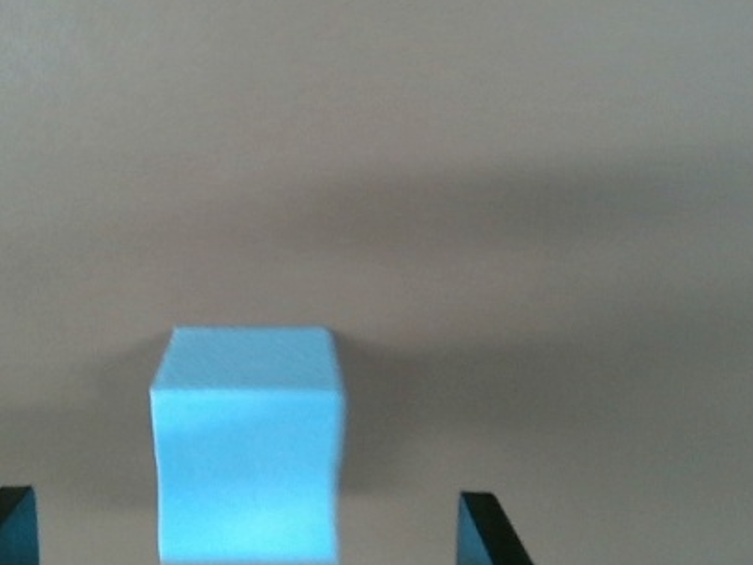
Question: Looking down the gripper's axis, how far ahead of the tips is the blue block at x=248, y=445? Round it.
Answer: ~6 centimetres

